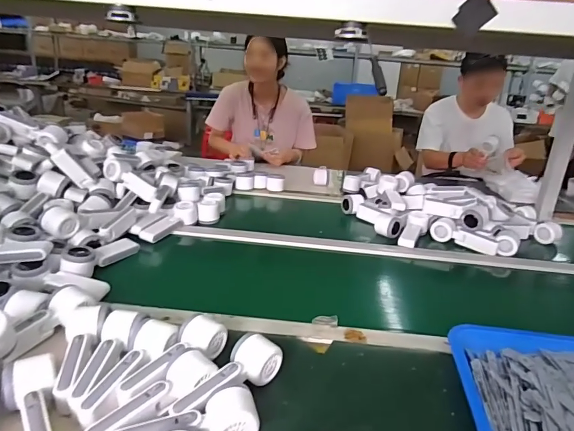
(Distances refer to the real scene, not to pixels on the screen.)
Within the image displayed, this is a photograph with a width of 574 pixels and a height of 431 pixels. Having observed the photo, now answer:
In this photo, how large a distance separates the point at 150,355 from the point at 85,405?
0.335 feet

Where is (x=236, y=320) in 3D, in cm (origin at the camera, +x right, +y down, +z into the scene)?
(-8.6, 18.0, 71.3)

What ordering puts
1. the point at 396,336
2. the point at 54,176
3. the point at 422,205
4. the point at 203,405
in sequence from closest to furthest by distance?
the point at 203,405 → the point at 396,336 → the point at 54,176 → the point at 422,205

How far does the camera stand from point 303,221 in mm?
1359

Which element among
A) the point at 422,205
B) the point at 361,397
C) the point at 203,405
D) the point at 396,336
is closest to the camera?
the point at 203,405

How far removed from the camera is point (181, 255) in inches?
43.23

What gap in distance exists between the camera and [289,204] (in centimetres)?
137.2

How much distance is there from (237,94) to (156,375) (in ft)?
4.86

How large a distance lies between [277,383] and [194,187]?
2.291ft

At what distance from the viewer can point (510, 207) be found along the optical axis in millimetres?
1255

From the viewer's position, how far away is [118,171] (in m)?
1.07

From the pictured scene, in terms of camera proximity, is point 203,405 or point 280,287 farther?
point 280,287

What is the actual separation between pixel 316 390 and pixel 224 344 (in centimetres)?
15.6

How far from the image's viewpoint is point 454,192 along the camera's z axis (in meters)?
1.23

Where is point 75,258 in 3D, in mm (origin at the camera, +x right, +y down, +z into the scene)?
(-415, 83, 818)

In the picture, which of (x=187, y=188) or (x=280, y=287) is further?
(x=187, y=188)

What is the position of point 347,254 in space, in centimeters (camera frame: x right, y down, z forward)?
(15.5, 9.9, 103.1)

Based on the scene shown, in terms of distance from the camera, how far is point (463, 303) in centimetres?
156.9

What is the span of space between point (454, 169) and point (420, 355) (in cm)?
131.4

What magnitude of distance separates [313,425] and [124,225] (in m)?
0.66

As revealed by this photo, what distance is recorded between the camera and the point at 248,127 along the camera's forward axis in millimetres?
1868

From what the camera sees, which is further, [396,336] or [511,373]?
[396,336]

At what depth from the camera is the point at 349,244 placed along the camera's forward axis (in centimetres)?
105.5
